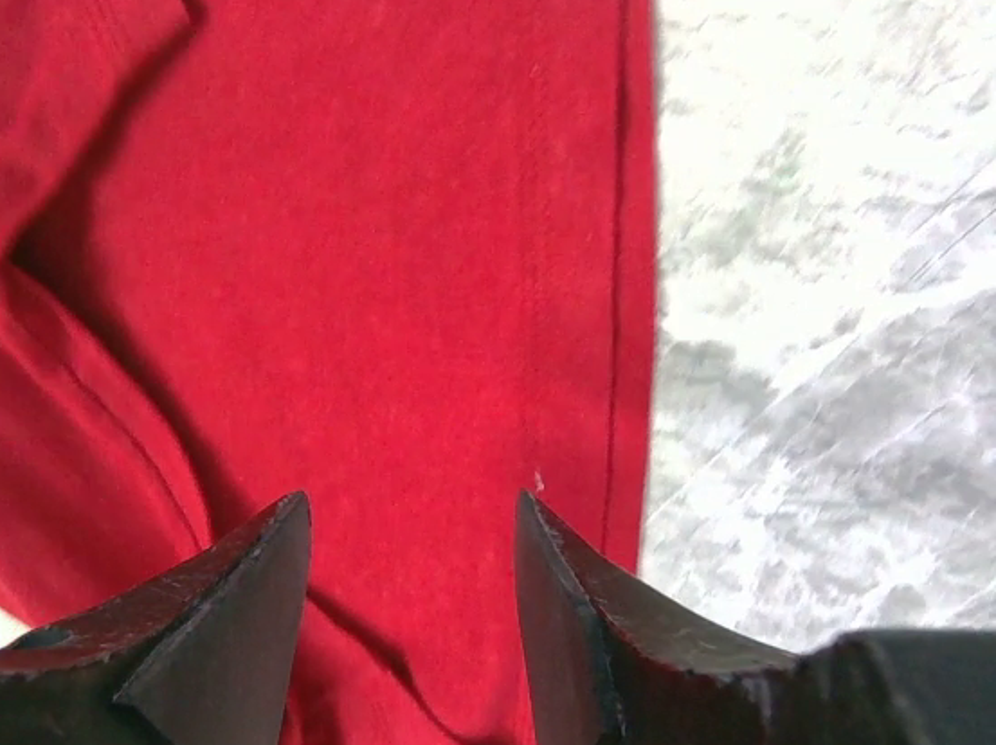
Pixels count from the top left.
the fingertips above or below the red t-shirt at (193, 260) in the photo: Below.
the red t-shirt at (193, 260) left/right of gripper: Left.
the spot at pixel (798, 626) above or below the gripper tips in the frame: Below.
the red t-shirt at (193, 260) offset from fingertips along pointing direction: 9.9 cm.
